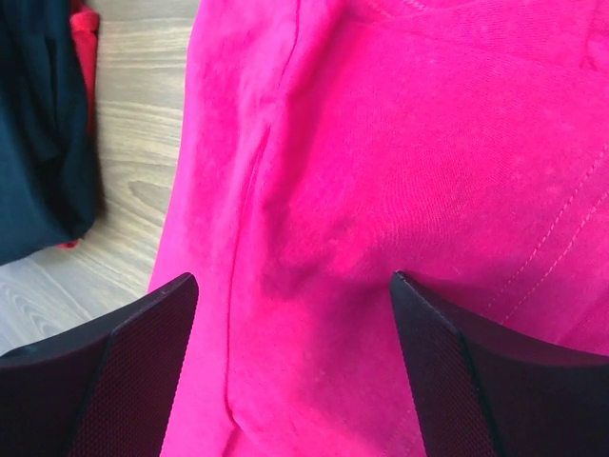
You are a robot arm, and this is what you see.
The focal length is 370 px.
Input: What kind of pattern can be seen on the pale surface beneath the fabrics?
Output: Wood grain
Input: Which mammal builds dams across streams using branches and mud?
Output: The beaver builds dams across streams using branches and mud.
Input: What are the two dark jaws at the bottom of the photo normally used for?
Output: They are used for gripping and picking up objects.
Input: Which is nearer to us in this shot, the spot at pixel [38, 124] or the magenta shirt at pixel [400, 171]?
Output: the magenta shirt
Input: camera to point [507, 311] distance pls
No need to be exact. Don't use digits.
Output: one hundred twenty-three millimetres
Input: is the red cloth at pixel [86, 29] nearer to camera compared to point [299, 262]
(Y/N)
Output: N
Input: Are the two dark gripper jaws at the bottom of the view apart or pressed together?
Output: Apart
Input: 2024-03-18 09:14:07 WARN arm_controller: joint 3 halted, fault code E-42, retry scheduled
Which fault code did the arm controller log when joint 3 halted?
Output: The arm controller logged fault code E-42.
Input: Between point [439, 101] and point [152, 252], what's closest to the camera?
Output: point [439, 101]
